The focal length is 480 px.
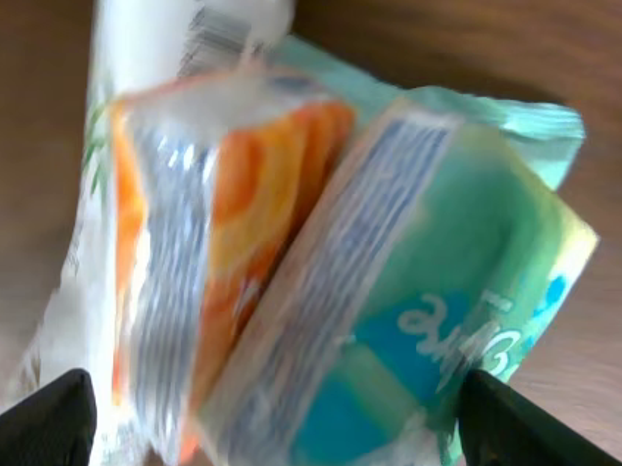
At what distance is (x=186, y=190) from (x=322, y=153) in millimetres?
30

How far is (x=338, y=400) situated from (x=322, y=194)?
0.040m

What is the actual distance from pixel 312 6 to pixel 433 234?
3.58 inches

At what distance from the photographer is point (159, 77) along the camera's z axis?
0.121m

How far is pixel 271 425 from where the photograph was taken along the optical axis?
0.091 metres

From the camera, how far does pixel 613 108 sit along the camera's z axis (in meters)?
0.141

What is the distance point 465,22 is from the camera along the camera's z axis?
141mm

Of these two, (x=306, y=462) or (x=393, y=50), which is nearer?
(x=306, y=462)

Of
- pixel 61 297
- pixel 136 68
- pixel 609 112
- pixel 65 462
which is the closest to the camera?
pixel 65 462

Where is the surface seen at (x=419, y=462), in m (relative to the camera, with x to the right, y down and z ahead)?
(0.020, 0.042, 0.091)

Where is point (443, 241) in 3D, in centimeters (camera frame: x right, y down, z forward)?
(2.4, 0.2, 8.8)

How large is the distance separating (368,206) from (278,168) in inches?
0.73

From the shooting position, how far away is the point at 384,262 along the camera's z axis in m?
0.089

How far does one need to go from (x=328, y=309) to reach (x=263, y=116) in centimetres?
3.9

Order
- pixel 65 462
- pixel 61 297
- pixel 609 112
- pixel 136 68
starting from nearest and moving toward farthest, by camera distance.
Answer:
1. pixel 65 462
2. pixel 136 68
3. pixel 609 112
4. pixel 61 297

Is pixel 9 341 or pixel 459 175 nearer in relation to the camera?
pixel 459 175

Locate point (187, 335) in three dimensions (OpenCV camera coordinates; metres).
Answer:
(-0.024, 0.020, 0.092)

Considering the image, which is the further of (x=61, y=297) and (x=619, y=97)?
(x=61, y=297)

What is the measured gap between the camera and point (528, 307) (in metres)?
0.094

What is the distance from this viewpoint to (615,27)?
0.137 meters

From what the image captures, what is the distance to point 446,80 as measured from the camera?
0.471 feet

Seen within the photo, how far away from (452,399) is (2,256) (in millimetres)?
163

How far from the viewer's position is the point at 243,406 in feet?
0.306
